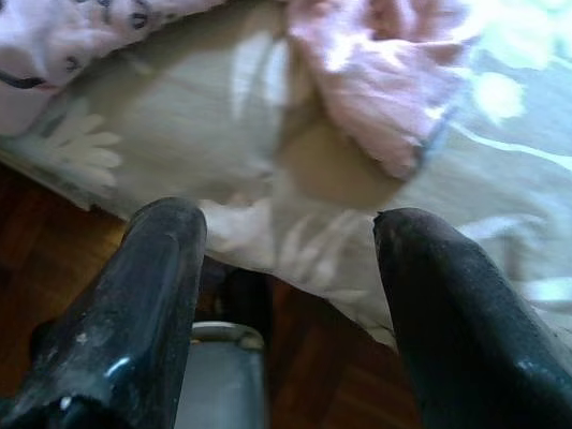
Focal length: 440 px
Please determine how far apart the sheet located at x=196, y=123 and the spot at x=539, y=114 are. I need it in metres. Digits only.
0.183
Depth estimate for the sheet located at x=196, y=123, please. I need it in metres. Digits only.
0.223
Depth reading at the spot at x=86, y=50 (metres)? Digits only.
0.187
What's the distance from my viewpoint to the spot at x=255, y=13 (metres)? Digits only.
0.212
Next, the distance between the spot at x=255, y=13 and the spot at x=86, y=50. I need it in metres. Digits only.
0.084
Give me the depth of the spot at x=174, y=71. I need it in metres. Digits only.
0.216
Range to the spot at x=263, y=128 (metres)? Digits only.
0.224
